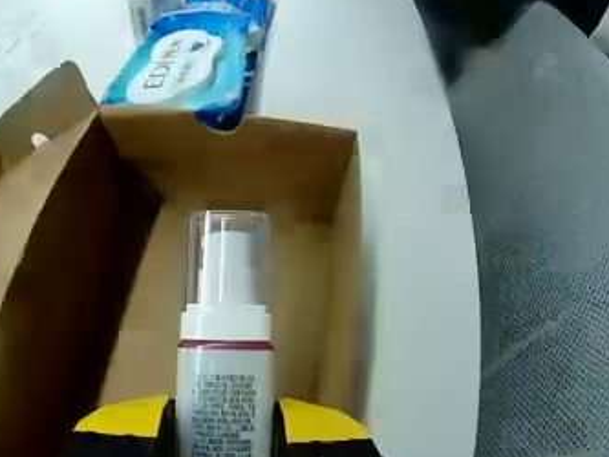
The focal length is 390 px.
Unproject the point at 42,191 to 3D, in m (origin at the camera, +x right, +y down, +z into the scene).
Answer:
(-0.136, -0.020, 0.169)

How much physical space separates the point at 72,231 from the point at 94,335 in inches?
2.76

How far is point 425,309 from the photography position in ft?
0.83

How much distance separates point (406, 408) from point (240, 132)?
0.19 meters

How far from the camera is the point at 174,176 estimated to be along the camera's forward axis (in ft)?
0.79

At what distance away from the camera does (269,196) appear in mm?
256

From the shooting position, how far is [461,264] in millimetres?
276

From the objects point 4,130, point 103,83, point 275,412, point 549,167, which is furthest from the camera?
point 103,83

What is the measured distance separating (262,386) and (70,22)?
54.9cm

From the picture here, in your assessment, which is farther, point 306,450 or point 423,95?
point 423,95

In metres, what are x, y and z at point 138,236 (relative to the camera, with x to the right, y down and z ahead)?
(-0.115, 0.006, 0.250)

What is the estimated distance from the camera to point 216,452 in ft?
0.29

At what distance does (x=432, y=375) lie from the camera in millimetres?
230

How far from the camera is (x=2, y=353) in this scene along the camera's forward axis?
128 mm

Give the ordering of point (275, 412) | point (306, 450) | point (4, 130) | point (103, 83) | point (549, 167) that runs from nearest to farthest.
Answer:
point (306, 450) < point (275, 412) < point (4, 130) < point (549, 167) < point (103, 83)

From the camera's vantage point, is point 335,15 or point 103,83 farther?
point 335,15

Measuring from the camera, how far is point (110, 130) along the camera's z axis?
8.06 inches

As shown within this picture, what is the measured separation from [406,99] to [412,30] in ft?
0.54

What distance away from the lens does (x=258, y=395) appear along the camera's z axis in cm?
9.8

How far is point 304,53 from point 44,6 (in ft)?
1.48

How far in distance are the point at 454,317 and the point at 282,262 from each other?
0.13m

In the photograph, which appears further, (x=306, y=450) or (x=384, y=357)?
(x=384, y=357)

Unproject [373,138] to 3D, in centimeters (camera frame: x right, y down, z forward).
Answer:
(6.3, -7.8, 33.1)
